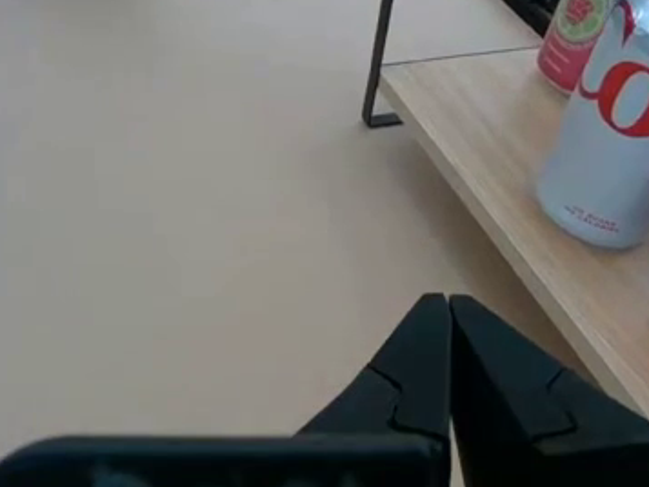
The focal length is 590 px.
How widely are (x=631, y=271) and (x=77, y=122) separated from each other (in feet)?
1.086

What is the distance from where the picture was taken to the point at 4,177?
34.4 cm

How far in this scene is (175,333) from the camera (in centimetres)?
28.7

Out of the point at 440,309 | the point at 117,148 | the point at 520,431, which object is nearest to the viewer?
the point at 520,431

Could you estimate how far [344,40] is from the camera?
478 mm

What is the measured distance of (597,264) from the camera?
275 millimetres

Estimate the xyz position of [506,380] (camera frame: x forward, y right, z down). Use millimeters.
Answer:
(70, 22, 17)

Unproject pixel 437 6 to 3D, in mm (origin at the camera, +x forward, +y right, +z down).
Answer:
(539, 107, -224)

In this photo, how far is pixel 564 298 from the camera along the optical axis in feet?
0.851

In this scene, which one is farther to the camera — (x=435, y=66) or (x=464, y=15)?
(x=464, y=15)

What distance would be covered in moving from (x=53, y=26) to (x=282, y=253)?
0.891ft

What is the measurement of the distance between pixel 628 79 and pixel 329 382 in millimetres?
183

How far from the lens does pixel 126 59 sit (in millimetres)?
431

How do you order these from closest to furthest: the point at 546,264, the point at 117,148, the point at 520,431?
the point at 520,431, the point at 546,264, the point at 117,148

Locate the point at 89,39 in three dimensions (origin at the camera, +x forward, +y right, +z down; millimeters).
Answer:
(442, -168, -148)

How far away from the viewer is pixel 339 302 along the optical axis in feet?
0.998

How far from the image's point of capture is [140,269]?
12.19 inches

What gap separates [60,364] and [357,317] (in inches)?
5.27

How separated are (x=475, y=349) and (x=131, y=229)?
275 millimetres

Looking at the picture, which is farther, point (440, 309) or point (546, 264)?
point (546, 264)

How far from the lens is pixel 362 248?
0.330 m

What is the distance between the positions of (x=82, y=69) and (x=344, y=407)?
41.2cm

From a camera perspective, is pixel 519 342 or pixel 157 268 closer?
pixel 519 342
